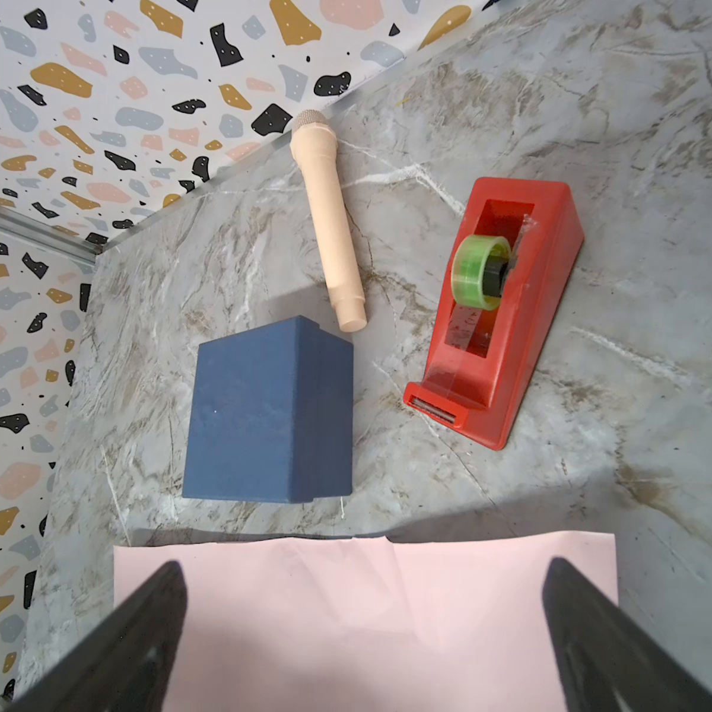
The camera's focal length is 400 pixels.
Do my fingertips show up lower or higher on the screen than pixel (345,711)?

higher

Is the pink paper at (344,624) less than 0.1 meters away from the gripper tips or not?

nope

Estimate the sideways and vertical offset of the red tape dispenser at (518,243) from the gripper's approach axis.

0.090 meters right and 0.037 meters up

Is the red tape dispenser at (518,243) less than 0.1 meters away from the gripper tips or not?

nope

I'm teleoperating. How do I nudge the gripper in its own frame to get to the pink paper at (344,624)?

0.014 meters left, 0.231 meters down and 0.128 meters forward

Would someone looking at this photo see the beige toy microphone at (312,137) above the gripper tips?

yep

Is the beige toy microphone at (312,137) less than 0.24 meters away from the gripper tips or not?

nope

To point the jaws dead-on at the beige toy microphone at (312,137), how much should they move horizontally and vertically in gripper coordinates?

0.048 meters left and 0.088 meters up

